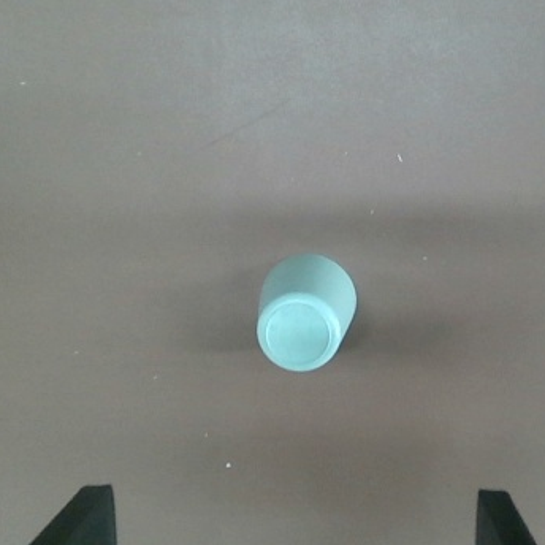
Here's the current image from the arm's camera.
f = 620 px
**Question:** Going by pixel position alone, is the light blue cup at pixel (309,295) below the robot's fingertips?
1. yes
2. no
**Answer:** 2

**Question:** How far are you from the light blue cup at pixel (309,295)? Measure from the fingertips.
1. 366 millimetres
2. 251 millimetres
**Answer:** 2

